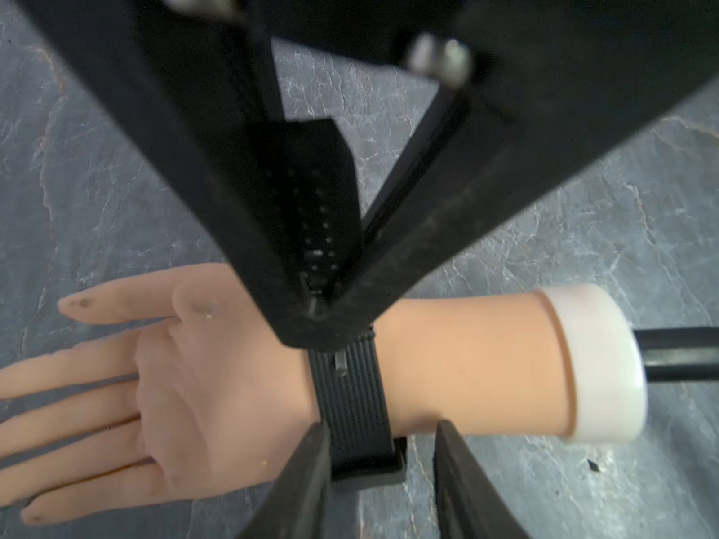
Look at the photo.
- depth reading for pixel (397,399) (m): 0.098
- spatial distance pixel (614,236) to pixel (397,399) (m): 0.151
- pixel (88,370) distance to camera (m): 0.124
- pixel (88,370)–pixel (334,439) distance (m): 0.103
